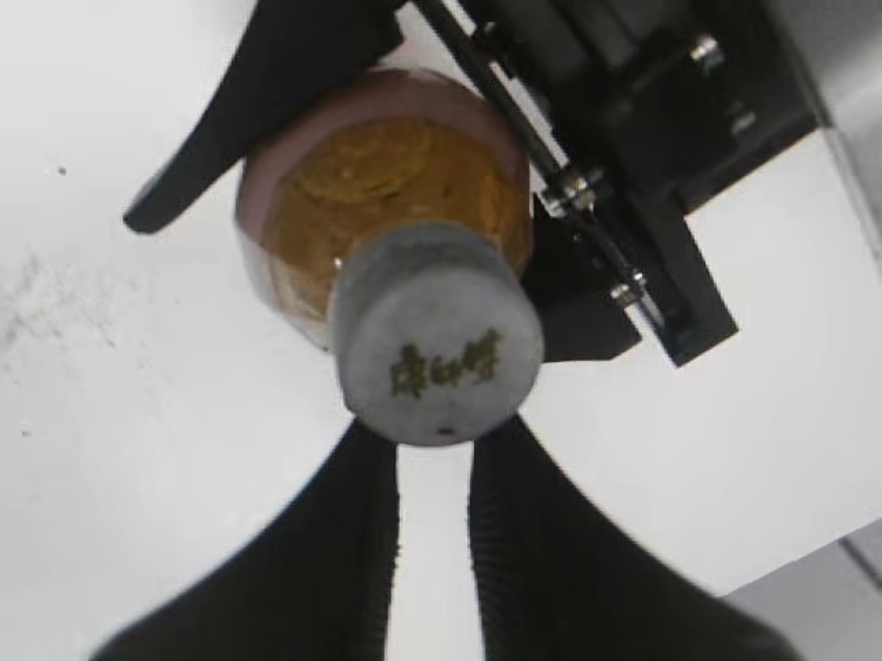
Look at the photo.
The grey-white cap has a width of 2.7cm.
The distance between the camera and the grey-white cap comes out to 8.9cm.
